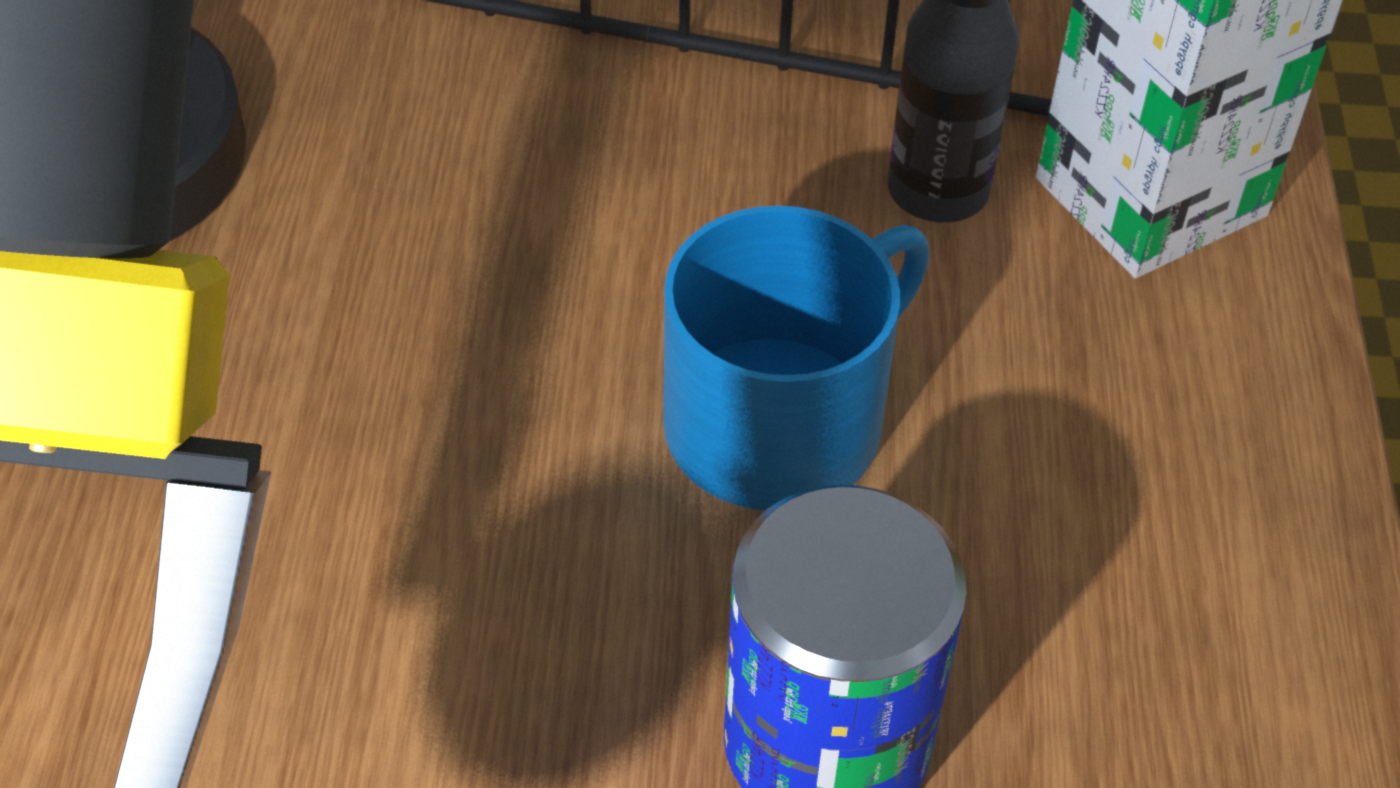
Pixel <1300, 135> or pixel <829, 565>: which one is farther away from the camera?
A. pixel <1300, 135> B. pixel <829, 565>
A
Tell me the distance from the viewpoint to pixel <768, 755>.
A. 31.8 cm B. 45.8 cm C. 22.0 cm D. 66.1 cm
D
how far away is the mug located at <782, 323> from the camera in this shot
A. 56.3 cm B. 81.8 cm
B
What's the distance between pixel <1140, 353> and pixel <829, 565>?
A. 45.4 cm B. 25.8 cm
B
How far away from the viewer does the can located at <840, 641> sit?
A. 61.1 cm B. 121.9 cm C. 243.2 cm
A
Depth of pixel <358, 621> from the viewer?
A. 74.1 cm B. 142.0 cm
A
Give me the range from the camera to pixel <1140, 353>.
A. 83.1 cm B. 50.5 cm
A
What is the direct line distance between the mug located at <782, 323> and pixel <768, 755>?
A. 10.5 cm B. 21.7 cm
B
